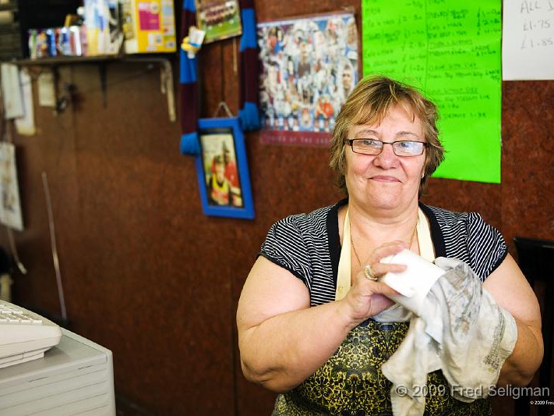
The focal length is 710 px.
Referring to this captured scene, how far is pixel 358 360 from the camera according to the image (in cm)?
169

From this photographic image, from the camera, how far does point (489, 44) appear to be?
2.04 m

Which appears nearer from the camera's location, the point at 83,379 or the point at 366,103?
the point at 83,379

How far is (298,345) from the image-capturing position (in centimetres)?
162

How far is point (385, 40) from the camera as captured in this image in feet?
7.64

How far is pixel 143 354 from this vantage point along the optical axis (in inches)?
150

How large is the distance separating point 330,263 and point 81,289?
2.89m

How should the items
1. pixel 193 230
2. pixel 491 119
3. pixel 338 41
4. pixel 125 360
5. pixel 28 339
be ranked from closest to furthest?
pixel 28 339 → pixel 491 119 → pixel 338 41 → pixel 193 230 → pixel 125 360

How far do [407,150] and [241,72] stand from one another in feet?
3.92

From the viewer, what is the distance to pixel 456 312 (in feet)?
4.84

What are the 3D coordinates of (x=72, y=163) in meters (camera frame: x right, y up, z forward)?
(-1.22, 0.26, 4.21)

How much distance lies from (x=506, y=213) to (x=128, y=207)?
87.4 inches

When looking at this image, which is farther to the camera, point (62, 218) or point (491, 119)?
point (62, 218)

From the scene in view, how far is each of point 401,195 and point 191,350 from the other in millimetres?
1995

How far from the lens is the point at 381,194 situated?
1.76 m

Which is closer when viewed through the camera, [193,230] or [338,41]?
[338,41]

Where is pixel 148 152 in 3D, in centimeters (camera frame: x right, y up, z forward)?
(-64, 28, 353)

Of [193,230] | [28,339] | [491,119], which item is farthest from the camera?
[193,230]

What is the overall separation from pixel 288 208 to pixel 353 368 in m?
1.19

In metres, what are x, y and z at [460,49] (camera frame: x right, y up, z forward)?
(0.55, 0.48, 2.12)

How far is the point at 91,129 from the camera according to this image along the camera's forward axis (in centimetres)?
397

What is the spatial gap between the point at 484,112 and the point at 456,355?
85cm

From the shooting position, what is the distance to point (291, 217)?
1.96m
